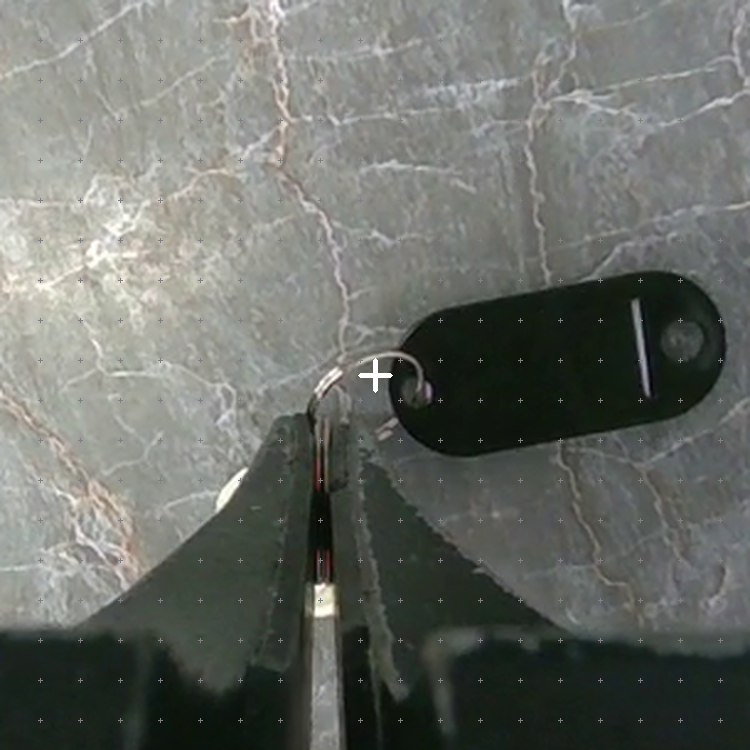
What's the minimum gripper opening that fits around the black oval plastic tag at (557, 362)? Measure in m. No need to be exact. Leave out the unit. 0.02
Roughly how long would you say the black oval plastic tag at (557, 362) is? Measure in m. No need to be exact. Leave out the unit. 0.05
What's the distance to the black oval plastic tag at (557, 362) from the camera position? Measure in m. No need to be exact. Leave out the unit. 0.15
